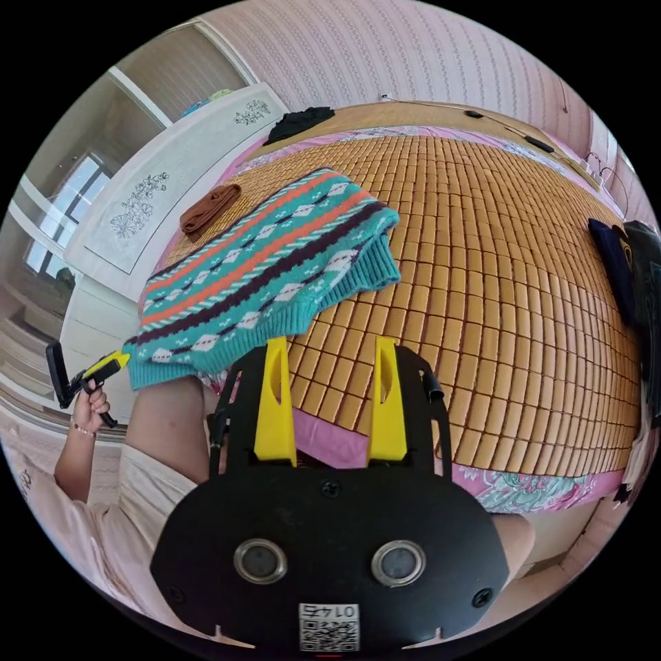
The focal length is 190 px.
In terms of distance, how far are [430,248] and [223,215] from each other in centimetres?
68.4

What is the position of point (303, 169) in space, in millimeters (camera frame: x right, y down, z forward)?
(-91, -543, 483)

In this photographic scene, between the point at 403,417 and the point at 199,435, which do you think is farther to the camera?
the point at 199,435

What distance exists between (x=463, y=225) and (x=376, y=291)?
0.662 feet

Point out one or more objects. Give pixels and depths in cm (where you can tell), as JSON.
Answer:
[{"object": "dark clothes", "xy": [626, 268]}, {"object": "bamboo mat", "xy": [482, 275], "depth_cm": 21.2}]

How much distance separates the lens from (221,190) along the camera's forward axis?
0.50m

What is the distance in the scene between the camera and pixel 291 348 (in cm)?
27.4

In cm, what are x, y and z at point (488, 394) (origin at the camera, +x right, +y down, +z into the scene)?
(17.7, 6.5, 16.9)

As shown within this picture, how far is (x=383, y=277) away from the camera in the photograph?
9.68 inches

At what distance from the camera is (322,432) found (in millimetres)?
226

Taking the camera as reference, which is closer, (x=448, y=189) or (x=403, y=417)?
(x=403, y=417)

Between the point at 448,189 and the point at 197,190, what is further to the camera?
the point at 197,190

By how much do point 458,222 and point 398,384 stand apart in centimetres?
33.0

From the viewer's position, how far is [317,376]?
0.25 metres

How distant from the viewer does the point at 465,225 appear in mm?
244

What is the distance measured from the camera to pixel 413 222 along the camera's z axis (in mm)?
278

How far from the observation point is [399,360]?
9.5 cm

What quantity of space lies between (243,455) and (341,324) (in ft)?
0.71
